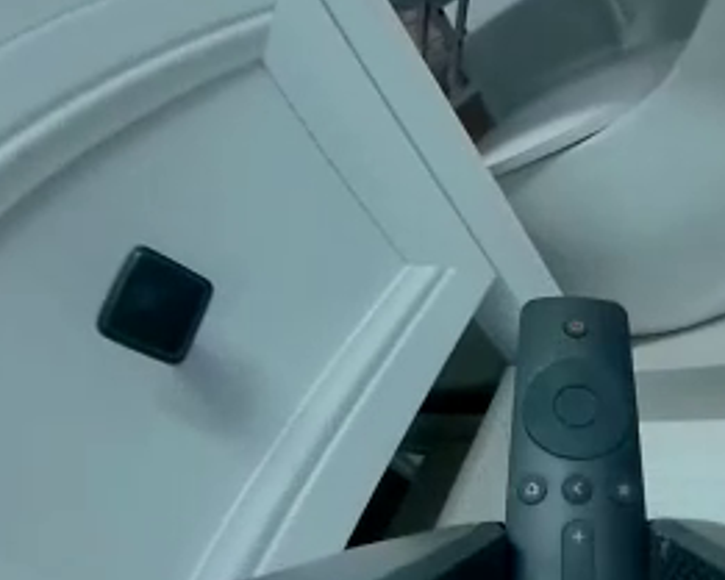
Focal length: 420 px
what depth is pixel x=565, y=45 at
About 87.5 centimetres.
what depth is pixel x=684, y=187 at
About 43.4 centimetres.
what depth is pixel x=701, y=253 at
About 47.4 centimetres.
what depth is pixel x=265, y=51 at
About 16.6 centimetres.
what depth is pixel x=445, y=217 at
About 21.8 centimetres.
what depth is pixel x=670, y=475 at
About 18.9 centimetres.
